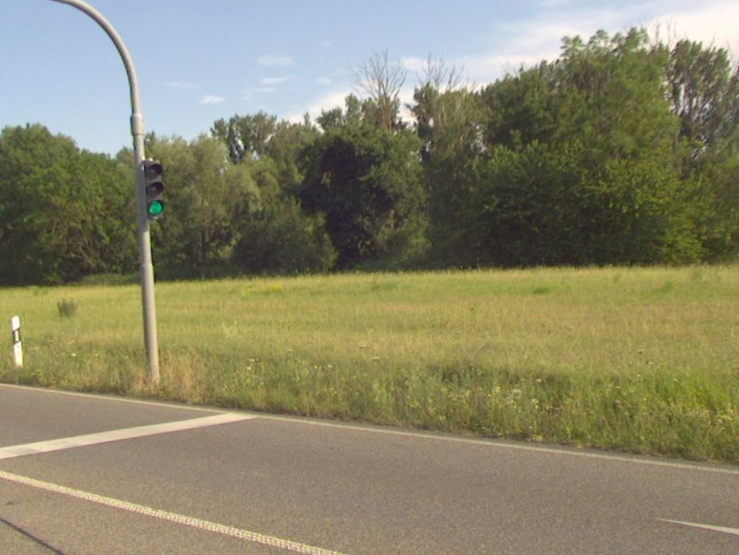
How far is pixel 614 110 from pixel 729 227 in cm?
900

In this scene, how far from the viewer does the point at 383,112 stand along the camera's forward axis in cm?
7905

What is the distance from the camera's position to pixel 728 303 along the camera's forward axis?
15.8m

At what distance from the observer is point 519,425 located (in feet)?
29.4

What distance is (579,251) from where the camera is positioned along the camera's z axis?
1949 inches

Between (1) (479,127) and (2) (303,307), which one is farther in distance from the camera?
(1) (479,127)

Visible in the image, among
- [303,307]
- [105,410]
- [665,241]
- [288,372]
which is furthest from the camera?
[665,241]

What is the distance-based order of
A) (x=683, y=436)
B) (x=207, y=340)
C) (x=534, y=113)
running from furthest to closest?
(x=534, y=113) > (x=207, y=340) > (x=683, y=436)

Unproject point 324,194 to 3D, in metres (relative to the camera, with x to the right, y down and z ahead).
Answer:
(-3.71, -6.42, 69.64)

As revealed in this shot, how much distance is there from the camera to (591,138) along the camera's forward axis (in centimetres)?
5086

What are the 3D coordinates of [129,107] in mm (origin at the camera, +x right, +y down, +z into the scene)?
(-3576, -2467, 12707)

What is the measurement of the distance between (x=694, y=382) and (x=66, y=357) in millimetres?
10408

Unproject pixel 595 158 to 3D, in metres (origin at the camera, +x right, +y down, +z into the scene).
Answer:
(11.69, -6.07, 47.19)

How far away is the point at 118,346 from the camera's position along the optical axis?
15176 mm

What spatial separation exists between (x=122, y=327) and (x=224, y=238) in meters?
58.4

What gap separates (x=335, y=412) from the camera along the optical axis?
9.96 metres

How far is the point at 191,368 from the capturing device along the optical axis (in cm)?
1248

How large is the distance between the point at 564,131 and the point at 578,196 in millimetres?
10525

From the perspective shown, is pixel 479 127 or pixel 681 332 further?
pixel 479 127

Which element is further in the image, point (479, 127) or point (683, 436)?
point (479, 127)

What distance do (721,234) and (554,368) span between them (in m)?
43.6

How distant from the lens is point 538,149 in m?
51.9

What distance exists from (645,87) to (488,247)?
12139mm
